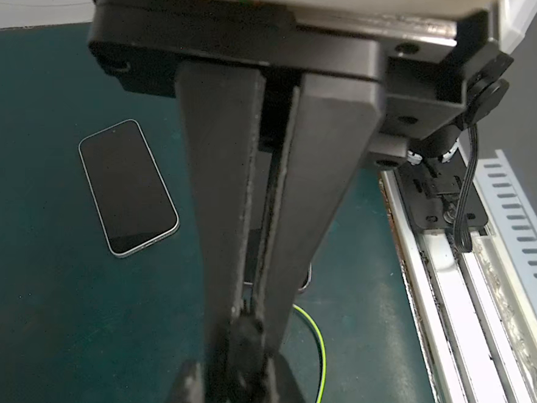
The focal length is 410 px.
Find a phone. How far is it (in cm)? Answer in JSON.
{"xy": [131, 197], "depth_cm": 42.6}
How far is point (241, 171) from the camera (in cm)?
10.0
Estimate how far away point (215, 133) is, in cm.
10.1
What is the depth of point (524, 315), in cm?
33.9
